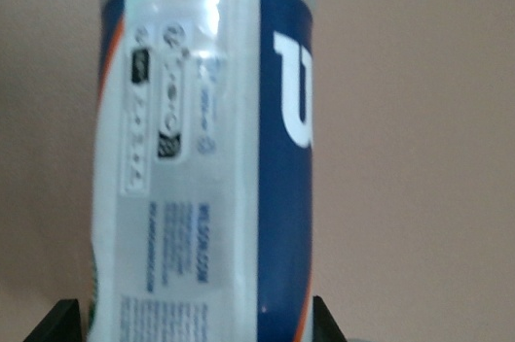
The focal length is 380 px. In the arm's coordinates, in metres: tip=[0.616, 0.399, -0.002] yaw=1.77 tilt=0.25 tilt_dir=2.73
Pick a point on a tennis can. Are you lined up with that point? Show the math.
Tennis can: pixel (204, 131)
Spot straight below the gripper: (191, 308)
Gap right in the picture ≈ -0.004 m
Gap up in the picture ≈ 0.063 m
Picture right, in the arm's axes = (cos(yaw), sin(yaw)) = (cos(1.77), sin(1.77)) = (-0.198, 0.980)
Picture up, in the arm's axes = (-sin(yaw), cos(yaw)) = (-0.980, -0.198)
Move = gap right × picture right + gap up × picture up = -0.004 × (-0.198, 0.980) + 0.063 × (-0.980, -0.198) = (-0.061, -0.016) m
New position = tip + move = (0.616, 0.399) + (-0.061, -0.016) = (0.555, 0.383) m
Length of the move = √((-0.061)² + (-0.016)²) = 0.063 m
Lined up (within 0.02 m)? 0.063 ≥ 0.02, so no
